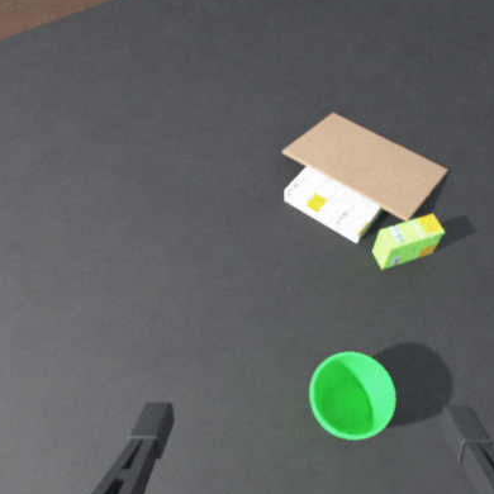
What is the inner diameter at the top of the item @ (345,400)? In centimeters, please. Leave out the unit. 5.7
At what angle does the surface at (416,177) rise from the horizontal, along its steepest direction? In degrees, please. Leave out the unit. 11
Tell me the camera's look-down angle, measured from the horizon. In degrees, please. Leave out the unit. 58
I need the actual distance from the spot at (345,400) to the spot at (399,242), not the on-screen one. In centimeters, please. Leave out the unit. 14.8
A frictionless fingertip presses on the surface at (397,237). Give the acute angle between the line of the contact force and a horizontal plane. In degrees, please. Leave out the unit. 90
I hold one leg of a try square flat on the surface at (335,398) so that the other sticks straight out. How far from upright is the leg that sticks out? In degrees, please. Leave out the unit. 0
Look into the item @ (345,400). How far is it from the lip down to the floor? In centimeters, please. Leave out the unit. 4.5
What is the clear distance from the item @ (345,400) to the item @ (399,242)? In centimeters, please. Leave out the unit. 10.8
